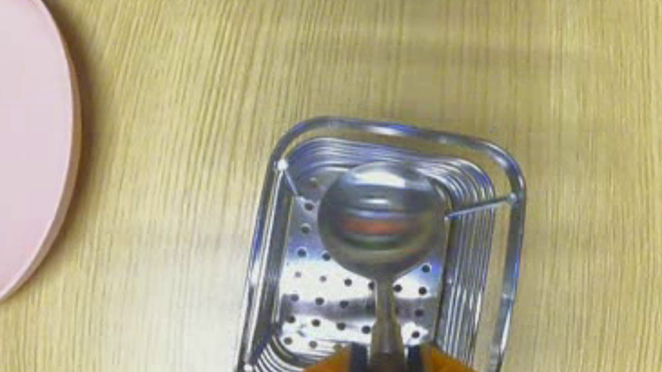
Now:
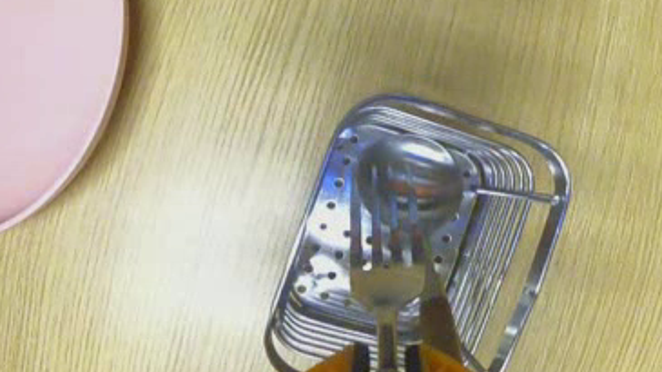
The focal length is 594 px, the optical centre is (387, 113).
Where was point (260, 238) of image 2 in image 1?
[237, 291]
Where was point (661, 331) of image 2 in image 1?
out of view
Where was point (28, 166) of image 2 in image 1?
[1, 243]
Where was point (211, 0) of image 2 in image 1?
[158, 63]
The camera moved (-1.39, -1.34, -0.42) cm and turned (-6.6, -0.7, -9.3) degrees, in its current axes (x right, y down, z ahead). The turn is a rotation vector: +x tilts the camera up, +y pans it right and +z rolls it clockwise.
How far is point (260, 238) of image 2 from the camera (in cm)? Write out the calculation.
Match in image 1: (237, 291)
Lens distortion: too large to triangulate
Depth by eye ≈ 24.3 cm
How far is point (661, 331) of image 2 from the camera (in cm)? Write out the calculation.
Match in image 1: out of view, so can't triangulate
Depth by eye ≈ 25.6 cm
